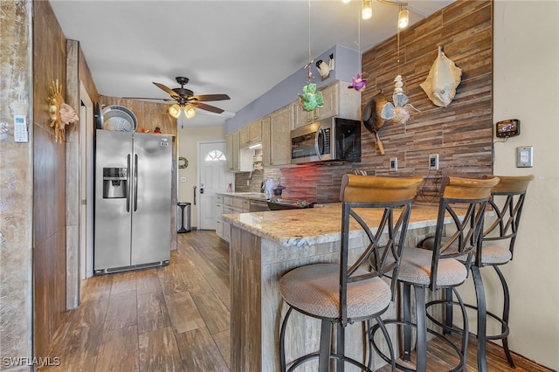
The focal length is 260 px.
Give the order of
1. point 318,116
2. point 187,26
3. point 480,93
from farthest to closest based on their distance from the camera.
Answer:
point 318,116 > point 187,26 > point 480,93

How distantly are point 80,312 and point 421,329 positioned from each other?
2.71 metres

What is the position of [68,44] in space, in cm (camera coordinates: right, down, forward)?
(-198, -132, 241)

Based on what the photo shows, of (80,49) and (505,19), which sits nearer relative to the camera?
(505,19)

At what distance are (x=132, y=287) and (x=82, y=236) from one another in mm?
870

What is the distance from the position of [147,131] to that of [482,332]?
4157 mm

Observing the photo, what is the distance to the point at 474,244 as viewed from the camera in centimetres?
125

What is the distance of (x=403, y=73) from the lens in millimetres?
2309

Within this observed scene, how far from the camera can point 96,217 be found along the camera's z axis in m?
3.16

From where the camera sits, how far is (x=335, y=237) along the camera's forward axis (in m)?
1.01

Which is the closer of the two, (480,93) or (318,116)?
(480,93)

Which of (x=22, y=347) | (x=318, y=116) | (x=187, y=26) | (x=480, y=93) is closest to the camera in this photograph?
(x=22, y=347)

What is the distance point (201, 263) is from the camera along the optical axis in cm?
360

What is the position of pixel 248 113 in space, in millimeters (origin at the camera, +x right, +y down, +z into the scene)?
(-544, -1279, 4508)

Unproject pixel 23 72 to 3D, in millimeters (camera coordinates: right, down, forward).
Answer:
(-1479, -653, 1483)

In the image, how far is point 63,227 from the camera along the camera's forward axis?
2.25 metres

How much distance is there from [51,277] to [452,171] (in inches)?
123

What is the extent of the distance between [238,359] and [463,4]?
281 centimetres

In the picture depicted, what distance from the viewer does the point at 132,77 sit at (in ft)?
10.7

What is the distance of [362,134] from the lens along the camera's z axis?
266 cm

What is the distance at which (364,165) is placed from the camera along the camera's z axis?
2660 mm

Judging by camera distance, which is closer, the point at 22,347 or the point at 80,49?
the point at 22,347

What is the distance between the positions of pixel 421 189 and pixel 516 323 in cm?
106
